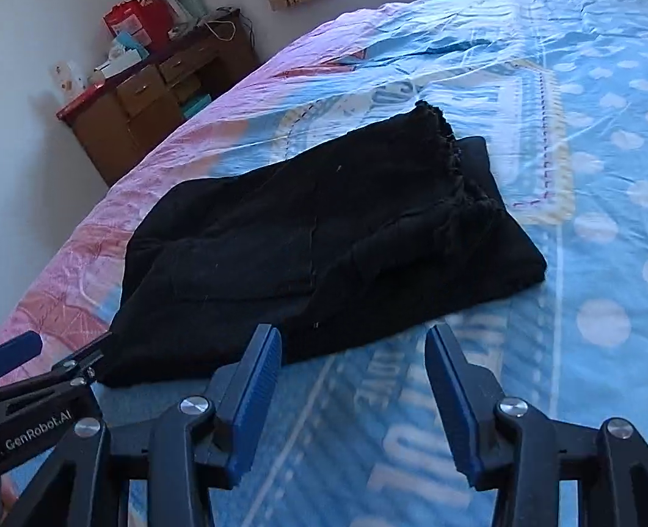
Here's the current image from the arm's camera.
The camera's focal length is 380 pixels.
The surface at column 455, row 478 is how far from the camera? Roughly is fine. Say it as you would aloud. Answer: Six inches.
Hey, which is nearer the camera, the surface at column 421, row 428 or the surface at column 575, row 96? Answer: The surface at column 421, row 428.
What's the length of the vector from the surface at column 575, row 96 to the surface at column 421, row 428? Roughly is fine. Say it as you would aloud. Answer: Fourteen inches.
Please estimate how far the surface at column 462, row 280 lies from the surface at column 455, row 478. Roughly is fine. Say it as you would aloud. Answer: Four inches.
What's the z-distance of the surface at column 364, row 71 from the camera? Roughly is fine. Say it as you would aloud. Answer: Twenty-two inches.
